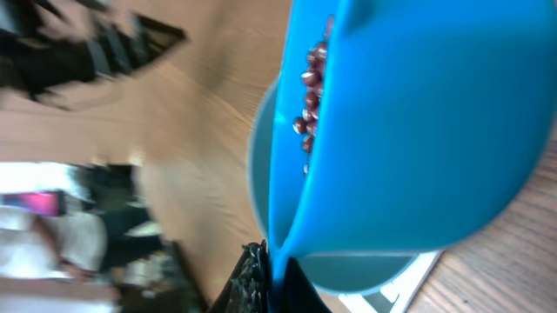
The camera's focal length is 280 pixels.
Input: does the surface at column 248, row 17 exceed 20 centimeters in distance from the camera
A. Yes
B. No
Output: A.
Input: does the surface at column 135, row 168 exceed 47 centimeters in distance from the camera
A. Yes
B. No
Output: A.
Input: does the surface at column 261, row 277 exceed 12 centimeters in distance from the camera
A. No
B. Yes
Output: A.
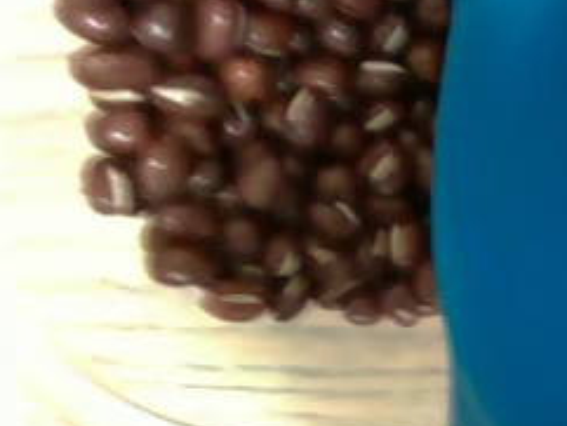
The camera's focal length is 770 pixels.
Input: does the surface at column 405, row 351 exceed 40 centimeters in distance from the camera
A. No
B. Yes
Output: A.
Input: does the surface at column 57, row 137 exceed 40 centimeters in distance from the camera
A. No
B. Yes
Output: A.
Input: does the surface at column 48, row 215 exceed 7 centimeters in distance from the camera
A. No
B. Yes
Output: B.
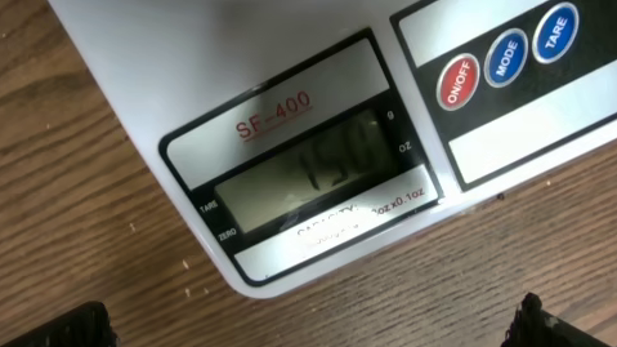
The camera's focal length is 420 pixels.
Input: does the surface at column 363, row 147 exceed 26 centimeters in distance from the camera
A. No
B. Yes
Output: A.
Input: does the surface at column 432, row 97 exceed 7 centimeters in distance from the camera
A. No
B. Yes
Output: B.
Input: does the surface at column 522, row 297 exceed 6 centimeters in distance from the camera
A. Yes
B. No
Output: A.
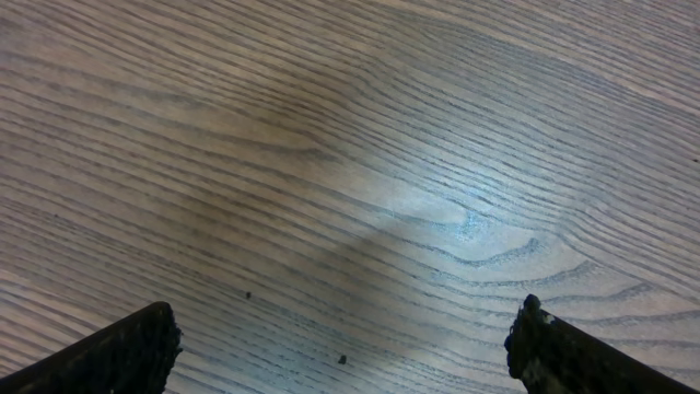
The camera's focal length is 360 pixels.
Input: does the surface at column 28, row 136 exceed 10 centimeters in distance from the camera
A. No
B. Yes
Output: B.
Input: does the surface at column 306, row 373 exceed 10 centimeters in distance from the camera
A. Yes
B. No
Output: A.
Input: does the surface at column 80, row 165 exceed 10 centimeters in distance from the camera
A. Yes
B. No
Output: A.
